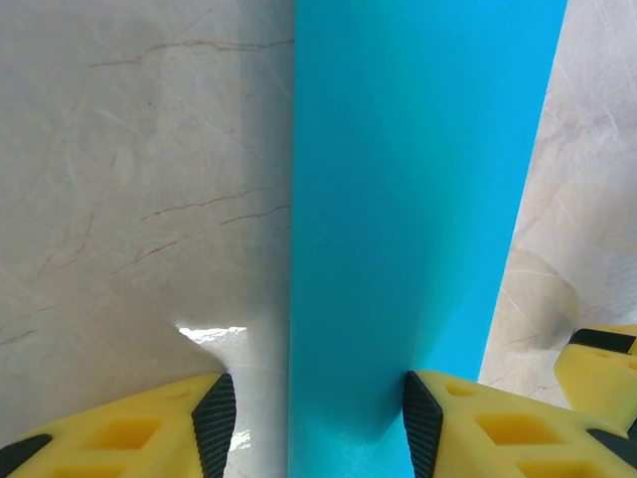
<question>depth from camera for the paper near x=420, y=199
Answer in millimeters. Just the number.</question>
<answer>97</answer>
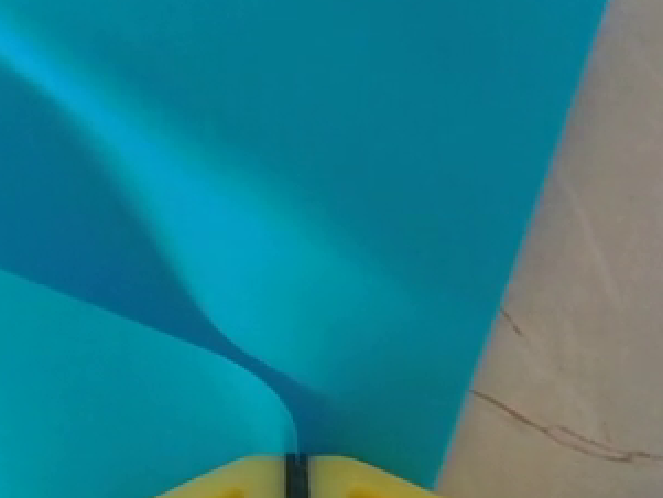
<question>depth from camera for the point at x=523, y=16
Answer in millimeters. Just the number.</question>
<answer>83</answer>
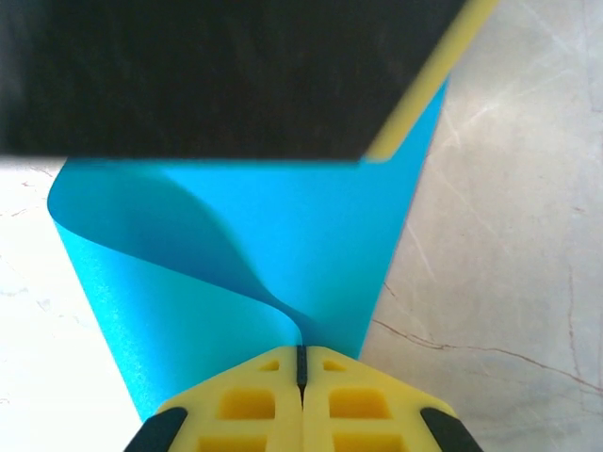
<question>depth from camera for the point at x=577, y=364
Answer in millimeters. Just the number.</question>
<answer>76</answer>
